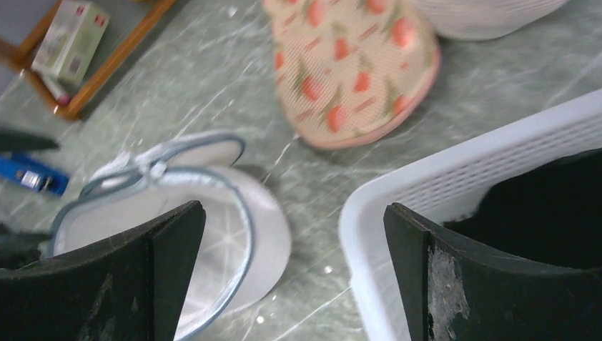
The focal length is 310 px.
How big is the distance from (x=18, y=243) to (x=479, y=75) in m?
0.420

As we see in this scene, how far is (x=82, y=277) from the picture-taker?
6.9 centimetres

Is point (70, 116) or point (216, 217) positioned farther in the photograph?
point (70, 116)

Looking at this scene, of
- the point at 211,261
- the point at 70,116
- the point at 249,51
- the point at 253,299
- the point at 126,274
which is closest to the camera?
the point at 126,274

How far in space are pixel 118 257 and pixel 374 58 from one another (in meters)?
0.290

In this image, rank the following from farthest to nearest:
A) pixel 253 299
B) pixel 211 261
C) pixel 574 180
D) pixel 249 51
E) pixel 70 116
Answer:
1. pixel 70 116
2. pixel 249 51
3. pixel 211 261
4. pixel 253 299
5. pixel 574 180

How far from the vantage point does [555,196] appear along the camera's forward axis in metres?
0.265

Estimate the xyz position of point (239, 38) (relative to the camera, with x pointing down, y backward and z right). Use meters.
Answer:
(-0.178, -0.419, -0.084)

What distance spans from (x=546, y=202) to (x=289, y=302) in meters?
0.265

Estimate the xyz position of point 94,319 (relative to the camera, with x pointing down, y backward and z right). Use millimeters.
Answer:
(35, -73, -48)

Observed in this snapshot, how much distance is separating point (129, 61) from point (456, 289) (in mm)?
528

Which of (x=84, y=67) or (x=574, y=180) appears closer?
(x=574, y=180)

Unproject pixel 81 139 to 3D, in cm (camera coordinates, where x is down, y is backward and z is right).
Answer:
(-4.7, -46.6, -33.0)

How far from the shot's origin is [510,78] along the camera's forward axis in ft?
1.034

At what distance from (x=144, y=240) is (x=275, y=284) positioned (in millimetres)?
270

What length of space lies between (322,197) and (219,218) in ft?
0.406

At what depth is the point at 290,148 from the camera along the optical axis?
369 mm

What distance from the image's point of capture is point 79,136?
0.468 meters

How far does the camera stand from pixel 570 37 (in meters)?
0.306

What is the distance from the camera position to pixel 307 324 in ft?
1.074

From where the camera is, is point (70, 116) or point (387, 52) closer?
point (387, 52)

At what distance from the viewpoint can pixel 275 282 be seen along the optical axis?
0.330m

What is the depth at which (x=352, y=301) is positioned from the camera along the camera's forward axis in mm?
319
